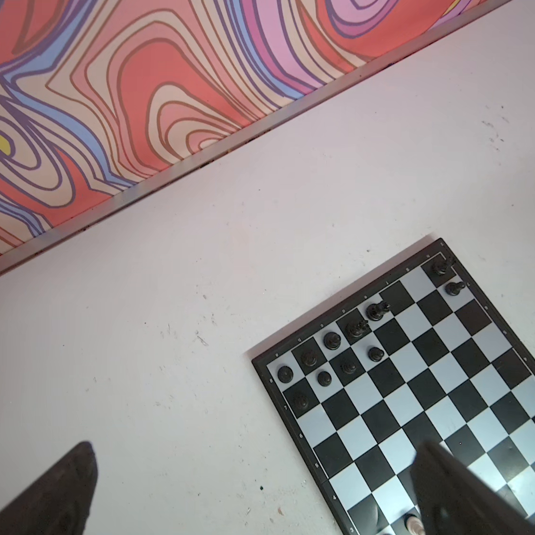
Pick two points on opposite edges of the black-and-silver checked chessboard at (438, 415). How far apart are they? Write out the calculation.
Physical size ~ 27.8 cm
Opposite edges: (322, 491), (531, 355)
Apparent size = sqrt((531 - 322)**2 + (491 - 355)**2) = 249 px
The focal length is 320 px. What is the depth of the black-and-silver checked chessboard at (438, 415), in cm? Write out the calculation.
Distance from the camera = focal length * physical size / apparent size = 320 * 27.8 / 249 = 35.7 cm
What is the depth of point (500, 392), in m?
0.357
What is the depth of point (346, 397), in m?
0.362
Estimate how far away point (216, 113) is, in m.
0.455
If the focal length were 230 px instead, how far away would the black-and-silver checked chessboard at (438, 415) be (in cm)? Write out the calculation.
Distance from the camera = focal length * physical size / apparent size = 230 * 27.8 / 249 = 25.7 cm
